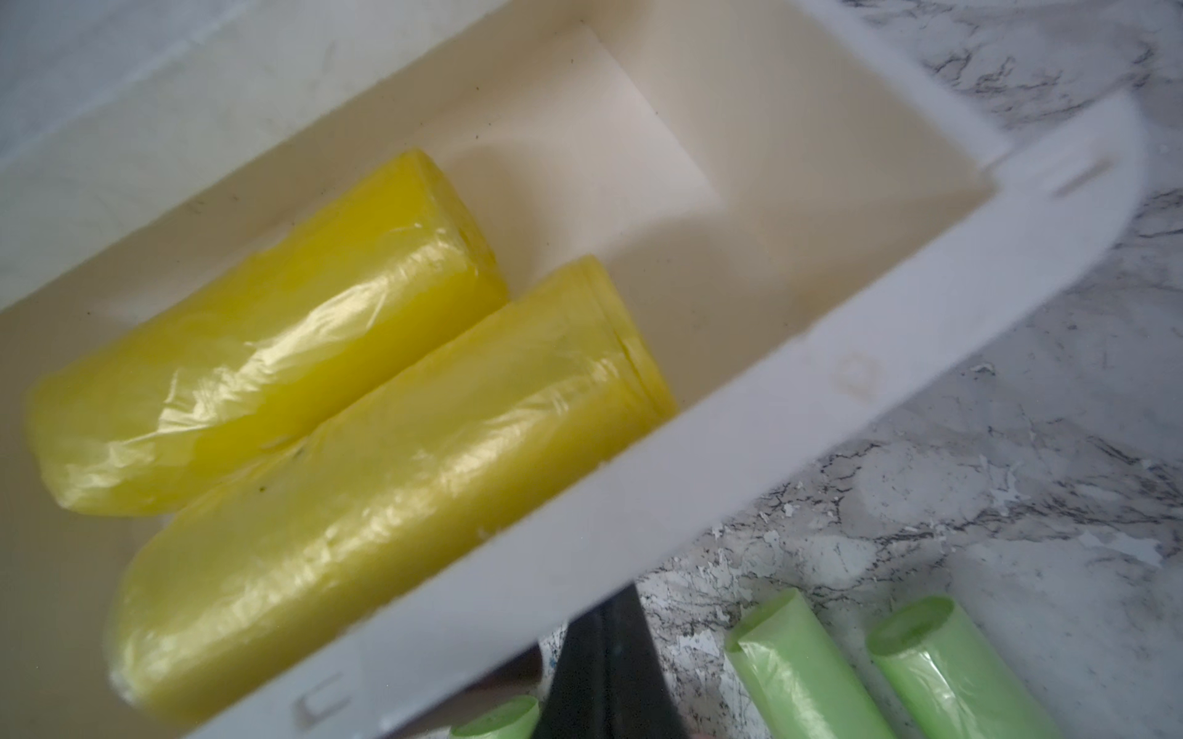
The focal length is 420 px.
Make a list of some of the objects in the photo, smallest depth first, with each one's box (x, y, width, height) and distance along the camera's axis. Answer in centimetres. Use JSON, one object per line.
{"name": "green plastic bag roll", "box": [866, 596, 196, 143], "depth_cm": 18.1}
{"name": "green plastic bag roll", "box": [725, 589, 169, 150], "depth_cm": 19.1}

